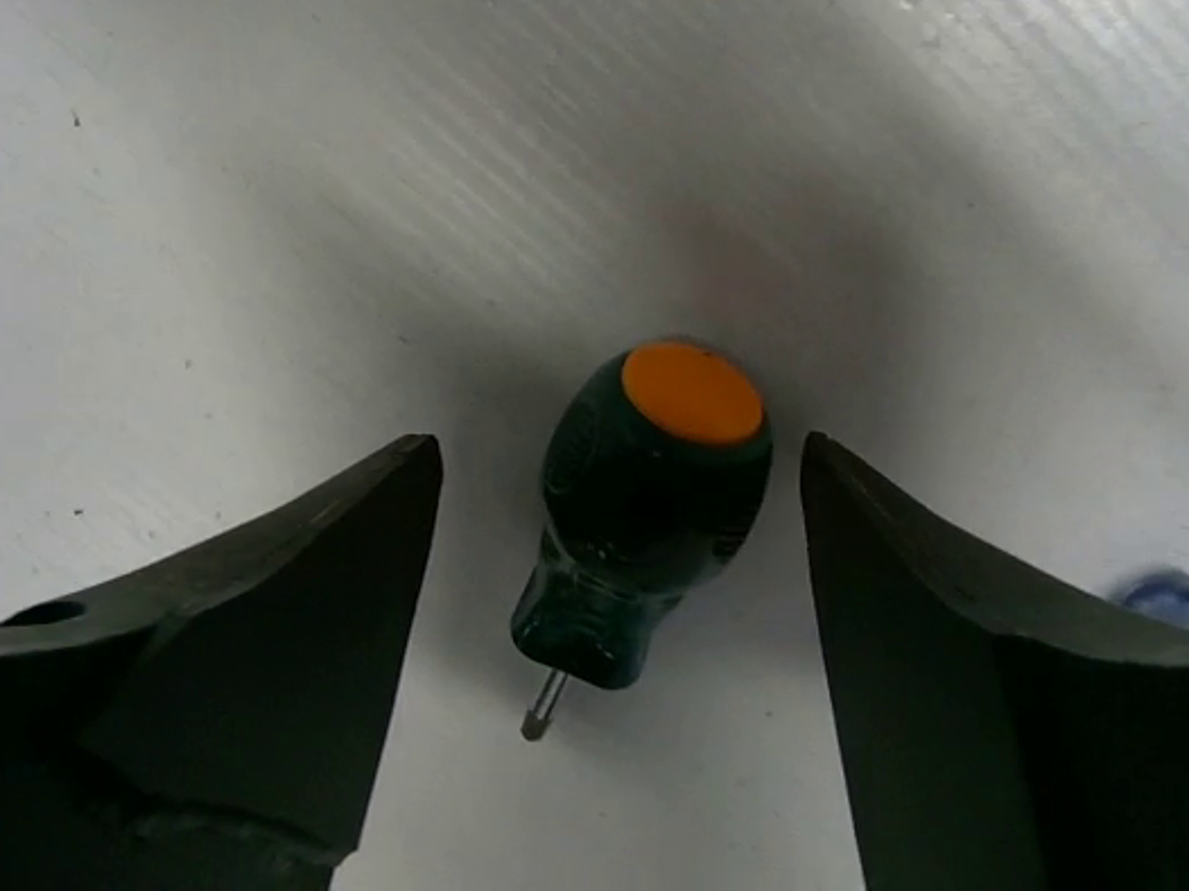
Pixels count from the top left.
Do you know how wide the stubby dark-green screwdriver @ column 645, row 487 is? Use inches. ~1.0in
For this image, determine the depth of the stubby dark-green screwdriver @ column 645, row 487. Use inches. ~4.9in
